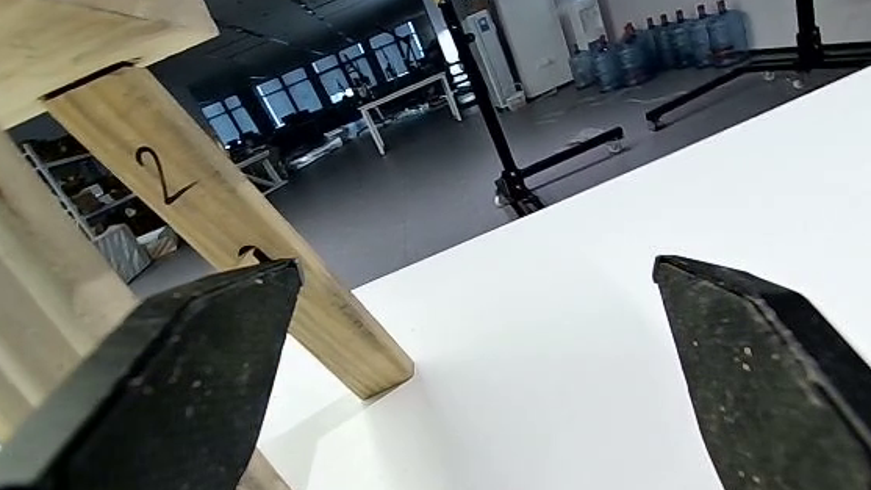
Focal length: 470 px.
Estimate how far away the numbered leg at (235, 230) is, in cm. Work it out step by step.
Real size ≈ 4.2 cm
Edge pixels: (206, 260), (266, 201)
Apparent size = √((266 − 206)² + (260 − 201)²) = 84 px
Distance = focal length × real size ÷ apparent size = 470 × 4.2 ÷ 84 = 23.5 cm
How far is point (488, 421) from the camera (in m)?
0.237
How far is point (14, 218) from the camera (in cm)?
10.3
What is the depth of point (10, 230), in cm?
10.1
